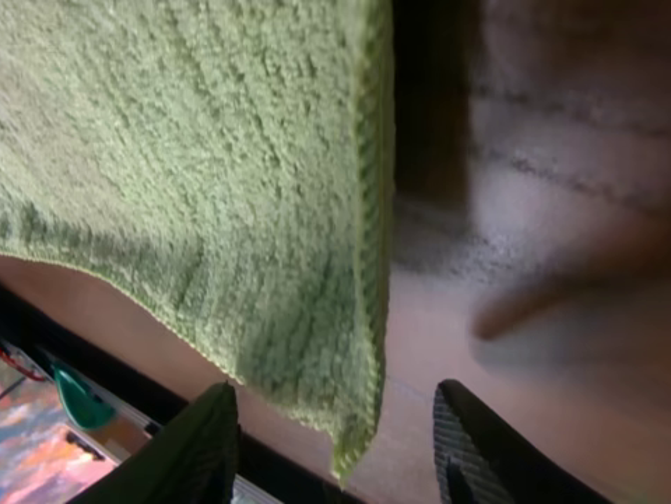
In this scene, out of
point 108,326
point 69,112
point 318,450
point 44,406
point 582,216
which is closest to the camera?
point 582,216

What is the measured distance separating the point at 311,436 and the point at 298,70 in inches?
6.71

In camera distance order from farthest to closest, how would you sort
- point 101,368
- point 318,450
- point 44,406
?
point 44,406, point 101,368, point 318,450

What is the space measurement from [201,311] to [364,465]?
117 millimetres

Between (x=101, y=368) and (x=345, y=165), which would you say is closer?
(x=345, y=165)

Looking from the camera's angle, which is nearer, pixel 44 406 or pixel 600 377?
pixel 600 377

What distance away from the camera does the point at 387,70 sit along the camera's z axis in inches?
2.08

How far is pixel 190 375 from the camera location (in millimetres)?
235

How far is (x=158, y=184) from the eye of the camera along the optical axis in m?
0.110

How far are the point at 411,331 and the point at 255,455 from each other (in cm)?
20.0

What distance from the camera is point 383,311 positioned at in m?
0.071

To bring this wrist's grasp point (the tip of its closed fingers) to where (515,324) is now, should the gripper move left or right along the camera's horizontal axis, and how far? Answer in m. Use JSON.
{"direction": "right", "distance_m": 0.034}

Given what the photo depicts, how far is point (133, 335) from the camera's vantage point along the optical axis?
241 millimetres

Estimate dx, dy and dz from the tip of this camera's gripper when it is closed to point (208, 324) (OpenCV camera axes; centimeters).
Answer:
(-2.7, -1.8, 0.7)

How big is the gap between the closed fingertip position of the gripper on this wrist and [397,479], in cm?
10.1

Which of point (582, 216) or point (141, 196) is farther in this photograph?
point (141, 196)

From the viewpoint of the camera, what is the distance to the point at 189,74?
0.253ft

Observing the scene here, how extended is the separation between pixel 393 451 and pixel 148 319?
0.122m

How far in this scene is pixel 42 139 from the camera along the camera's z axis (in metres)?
0.127

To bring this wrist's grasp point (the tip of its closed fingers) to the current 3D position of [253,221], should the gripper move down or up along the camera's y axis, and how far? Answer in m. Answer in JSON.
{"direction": "up", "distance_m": 0.041}

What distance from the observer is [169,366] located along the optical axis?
0.801 ft

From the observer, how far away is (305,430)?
0.650ft

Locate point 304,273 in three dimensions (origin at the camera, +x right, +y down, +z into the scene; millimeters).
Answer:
(-6, 4, 85)

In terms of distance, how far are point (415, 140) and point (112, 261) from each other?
4.51 inches

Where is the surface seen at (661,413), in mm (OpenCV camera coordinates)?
(57, 28, 79)

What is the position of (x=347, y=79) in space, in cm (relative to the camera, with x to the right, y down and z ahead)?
(0.2, -2.3, 6.0)

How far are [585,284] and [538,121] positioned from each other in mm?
28
